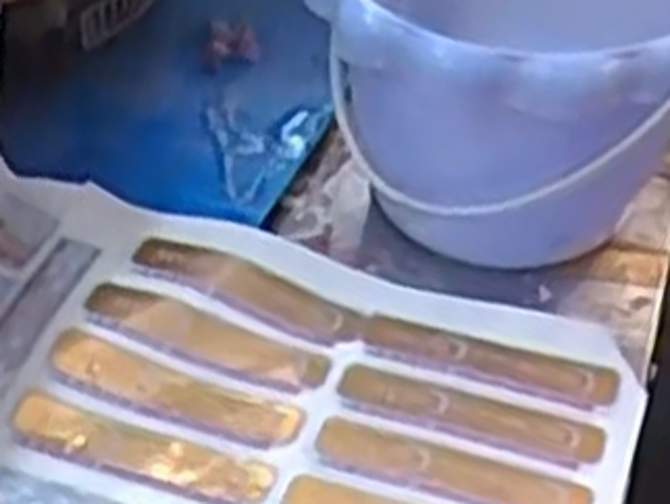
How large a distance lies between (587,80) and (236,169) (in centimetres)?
17.7

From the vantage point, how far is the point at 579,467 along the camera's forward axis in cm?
50.7

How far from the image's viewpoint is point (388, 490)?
1.622 ft

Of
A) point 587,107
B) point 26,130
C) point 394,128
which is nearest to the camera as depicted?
point 587,107

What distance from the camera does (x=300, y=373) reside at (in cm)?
53.6

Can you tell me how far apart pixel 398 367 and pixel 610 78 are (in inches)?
5.08

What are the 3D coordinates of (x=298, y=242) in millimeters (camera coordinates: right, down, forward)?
(-15, -4, 595)

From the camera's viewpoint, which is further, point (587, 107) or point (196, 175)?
point (196, 175)

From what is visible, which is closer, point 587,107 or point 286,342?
point 587,107

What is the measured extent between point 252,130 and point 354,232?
0.073 m

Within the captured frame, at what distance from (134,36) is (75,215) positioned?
136 millimetres

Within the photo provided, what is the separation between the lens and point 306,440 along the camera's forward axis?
0.511 metres

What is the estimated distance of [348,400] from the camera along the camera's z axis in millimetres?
527

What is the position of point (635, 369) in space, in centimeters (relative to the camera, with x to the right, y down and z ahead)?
(11.0, 4.3, 54.6)

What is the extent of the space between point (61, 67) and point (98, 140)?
0.037 m

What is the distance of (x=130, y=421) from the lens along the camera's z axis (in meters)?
0.514

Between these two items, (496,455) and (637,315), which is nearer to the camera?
(496,455)

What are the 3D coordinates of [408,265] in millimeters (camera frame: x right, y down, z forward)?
(29, 5, 585)

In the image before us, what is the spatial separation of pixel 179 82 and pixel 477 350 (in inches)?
8.41

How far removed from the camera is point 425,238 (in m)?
0.592

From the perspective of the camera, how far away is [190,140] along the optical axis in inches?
25.10

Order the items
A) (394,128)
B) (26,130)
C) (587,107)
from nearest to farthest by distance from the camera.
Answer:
1. (587,107)
2. (394,128)
3. (26,130)

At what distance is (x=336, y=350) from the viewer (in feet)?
1.799
